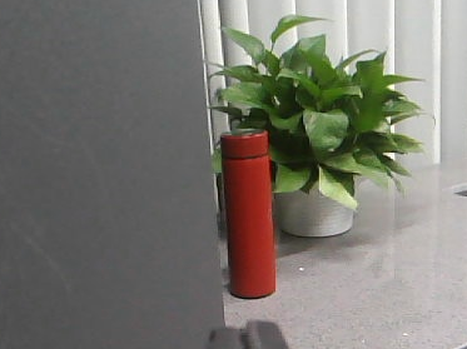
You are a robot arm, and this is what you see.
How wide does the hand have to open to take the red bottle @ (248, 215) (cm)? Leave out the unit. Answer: 6.1
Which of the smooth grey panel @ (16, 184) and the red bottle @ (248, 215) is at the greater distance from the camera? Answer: red bottle
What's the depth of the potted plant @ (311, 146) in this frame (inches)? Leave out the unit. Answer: 35.4
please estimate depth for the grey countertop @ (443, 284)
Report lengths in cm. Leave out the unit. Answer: 82.8
